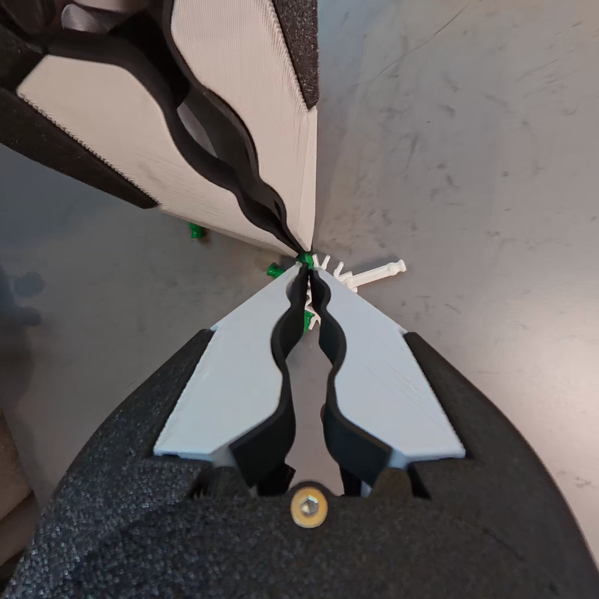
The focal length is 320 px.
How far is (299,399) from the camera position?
0.181 meters

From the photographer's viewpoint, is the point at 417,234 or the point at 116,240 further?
the point at 116,240

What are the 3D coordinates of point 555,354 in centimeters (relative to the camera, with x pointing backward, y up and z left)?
(-15.2, -2.7, -12.5)

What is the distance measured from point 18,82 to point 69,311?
14.5 cm

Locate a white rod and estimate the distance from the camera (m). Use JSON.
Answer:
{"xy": [381, 270], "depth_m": 0.152}

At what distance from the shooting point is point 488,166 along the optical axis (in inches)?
5.38

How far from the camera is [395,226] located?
14.9 centimetres

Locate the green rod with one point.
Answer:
(305,258)

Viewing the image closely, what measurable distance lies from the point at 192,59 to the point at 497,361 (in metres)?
0.173

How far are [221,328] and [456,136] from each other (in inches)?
4.95

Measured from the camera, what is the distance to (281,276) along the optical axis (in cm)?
12.4

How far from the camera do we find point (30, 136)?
0.083 m

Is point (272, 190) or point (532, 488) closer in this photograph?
point (532, 488)

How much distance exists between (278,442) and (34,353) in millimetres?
204

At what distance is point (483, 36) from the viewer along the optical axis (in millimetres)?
125

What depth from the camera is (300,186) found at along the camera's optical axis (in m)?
0.113

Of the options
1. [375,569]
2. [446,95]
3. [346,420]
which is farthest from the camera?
[446,95]

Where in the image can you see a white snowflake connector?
[340, 268]

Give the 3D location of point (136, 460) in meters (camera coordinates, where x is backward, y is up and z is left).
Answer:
(-0.063, -0.031, 0.032)

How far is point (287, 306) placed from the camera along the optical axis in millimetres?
106
